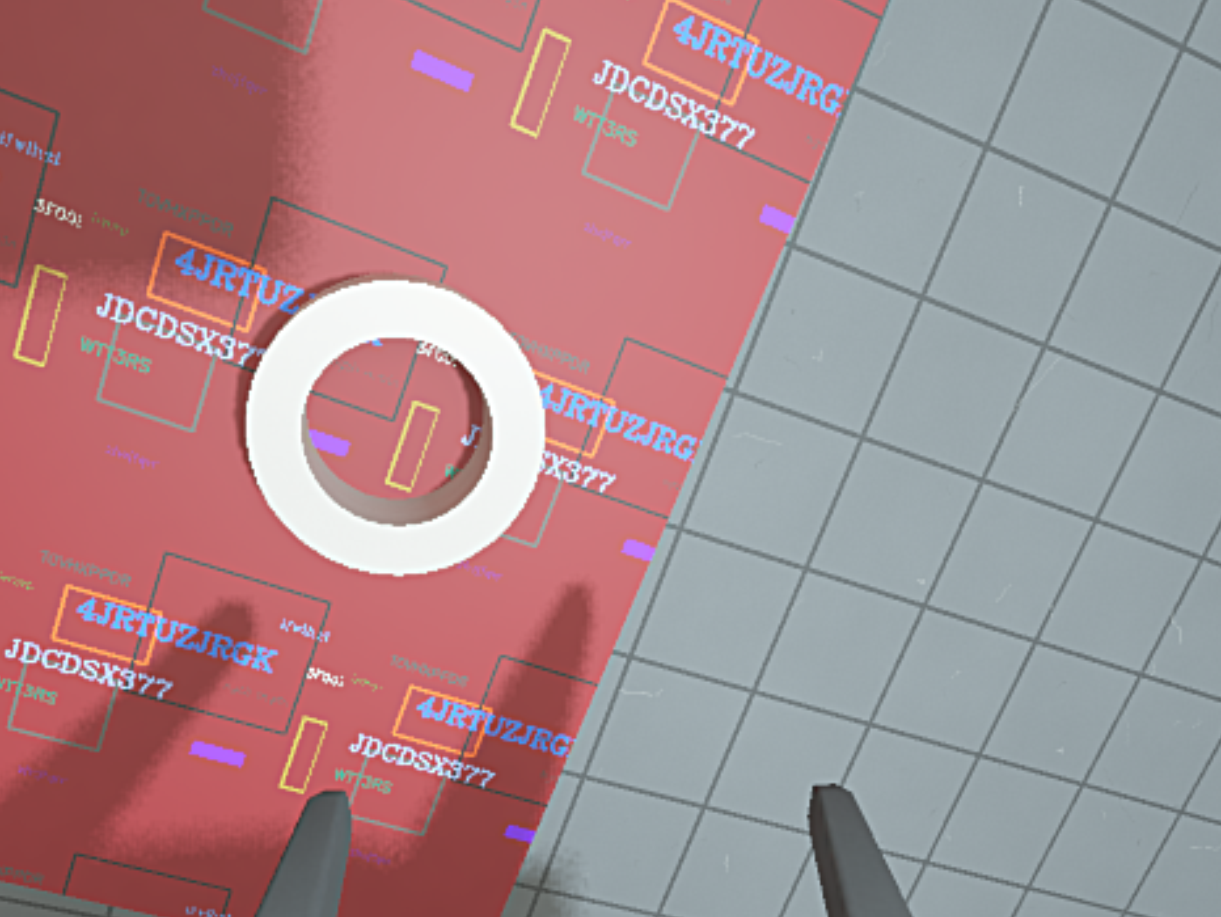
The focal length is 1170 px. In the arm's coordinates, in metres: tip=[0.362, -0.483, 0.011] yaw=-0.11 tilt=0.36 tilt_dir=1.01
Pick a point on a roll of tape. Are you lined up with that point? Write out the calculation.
Roll of tape: at (389, 520)
Spot straight below the gripper: (494, 555)
Offset right in the picture ≈ -0.019 m
Offset up in the picture ≈ 0.012 m
Picture right, in the arm's axes = (cos(yaw), sin(yaw)) = (cos(-0.11), sin(-0.11)) = (0.994, -0.110)
Picture up, in the arm's axes = (-sin(yaw), cos(yaw)) = (0.110, 0.994)
Move = offset right × picture right + offset up × picture up = -0.019 × (0.994, -0.110) + 0.012 × (0.110, 0.994) = (-0.018, 0.014) m
Target = tip + move = (0.362, -0.483) + (-0.018, 0.014) = (0.344, -0.469) m
Distance to move = √((-0.018)² + 0.014²) = 0.023 m
Lined up (within 0.02 m)? 0.023 ≥ 0.02, so no
